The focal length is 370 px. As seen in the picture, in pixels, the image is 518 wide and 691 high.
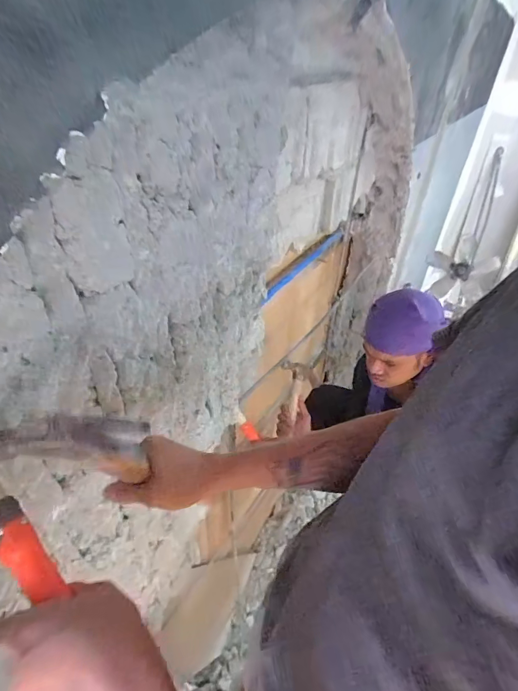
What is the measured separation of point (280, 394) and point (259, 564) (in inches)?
40.54

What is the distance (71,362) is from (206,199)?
251 mm

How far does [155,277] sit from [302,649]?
1.240 ft

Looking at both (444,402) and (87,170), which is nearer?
(444,402)

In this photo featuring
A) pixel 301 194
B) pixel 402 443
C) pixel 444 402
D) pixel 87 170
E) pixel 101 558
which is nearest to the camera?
pixel 444 402

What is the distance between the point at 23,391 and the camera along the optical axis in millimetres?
363

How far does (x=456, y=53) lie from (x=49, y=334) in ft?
4.44

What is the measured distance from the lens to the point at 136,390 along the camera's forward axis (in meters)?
0.49

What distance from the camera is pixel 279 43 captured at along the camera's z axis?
48.5cm

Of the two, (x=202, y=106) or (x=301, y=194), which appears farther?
(x=301, y=194)

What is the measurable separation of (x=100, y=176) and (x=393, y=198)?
1.20 m

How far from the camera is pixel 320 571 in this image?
0.29 m

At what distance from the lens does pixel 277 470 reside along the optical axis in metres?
0.40

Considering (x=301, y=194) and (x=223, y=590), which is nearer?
(x=301, y=194)

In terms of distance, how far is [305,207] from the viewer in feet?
3.27

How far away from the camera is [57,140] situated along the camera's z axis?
0.808 ft

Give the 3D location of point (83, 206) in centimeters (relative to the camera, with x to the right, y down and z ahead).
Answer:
(-15.7, -12.4, 33.5)

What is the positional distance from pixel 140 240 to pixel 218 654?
1978mm

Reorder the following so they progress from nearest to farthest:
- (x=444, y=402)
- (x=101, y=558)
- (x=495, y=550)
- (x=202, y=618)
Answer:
(x=495, y=550)
(x=444, y=402)
(x=101, y=558)
(x=202, y=618)

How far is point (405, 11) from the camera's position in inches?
25.79

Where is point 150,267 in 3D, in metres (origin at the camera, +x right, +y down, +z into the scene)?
(-0.124, -0.090, 0.430)

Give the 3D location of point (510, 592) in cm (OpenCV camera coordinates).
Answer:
(9.9, 9.6, 14.7)

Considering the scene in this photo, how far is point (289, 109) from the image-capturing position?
685 millimetres
